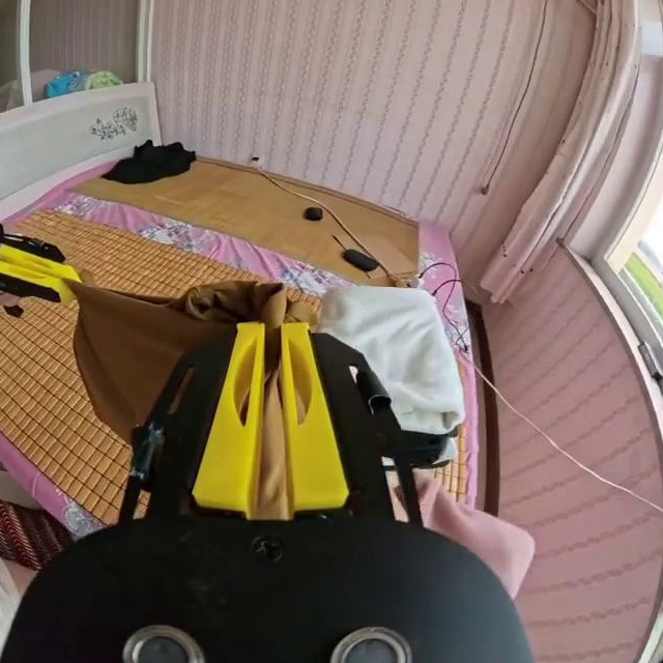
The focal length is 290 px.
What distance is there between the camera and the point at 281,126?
52.91 inches

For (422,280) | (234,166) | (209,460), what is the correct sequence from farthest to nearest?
(234,166) > (422,280) > (209,460)

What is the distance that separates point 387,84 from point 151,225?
4.173ft

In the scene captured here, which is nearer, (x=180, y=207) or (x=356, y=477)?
(x=356, y=477)

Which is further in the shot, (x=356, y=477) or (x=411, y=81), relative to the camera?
(x=411, y=81)

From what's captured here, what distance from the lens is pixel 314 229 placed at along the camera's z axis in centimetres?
117.3

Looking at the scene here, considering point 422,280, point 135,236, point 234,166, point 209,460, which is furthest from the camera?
point 234,166

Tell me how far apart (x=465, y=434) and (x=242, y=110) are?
5.931 feet

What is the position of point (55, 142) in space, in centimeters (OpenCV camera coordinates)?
(-128.7, -94.1, 78.6)

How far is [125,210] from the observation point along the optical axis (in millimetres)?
945

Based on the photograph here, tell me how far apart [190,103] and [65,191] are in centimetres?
91.8

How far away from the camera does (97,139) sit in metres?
1.021

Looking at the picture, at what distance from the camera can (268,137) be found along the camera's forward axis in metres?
1.393

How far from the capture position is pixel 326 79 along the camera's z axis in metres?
1.129

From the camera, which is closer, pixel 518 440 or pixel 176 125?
pixel 518 440

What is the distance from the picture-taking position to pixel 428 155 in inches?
51.61

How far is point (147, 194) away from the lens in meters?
1.067

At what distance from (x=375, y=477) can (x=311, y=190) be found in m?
1.619

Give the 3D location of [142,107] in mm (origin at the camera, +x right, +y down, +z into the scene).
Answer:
(-1088, -1402, 1198)

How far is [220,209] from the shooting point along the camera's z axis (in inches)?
43.44

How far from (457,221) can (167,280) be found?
1499 millimetres

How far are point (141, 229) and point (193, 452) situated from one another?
114.2 centimetres

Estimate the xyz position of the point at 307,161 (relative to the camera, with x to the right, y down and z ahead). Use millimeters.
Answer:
(-103, -947, 1458)
